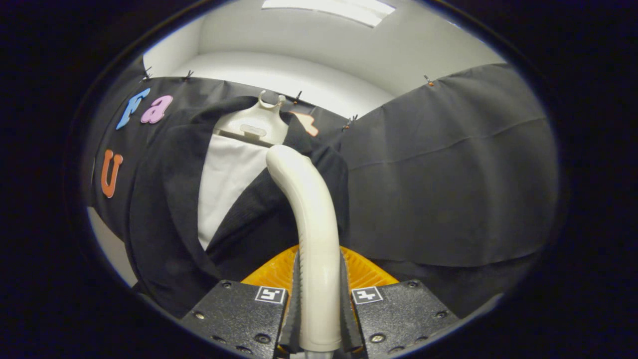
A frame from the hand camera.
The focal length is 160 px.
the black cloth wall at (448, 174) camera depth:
33.1 centimeters
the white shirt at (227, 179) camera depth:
19.0 centimeters
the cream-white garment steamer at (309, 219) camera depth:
11.5 centimeters
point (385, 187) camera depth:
52.1 centimeters
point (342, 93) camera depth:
169.5 centimeters
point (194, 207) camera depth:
15.0 centimeters
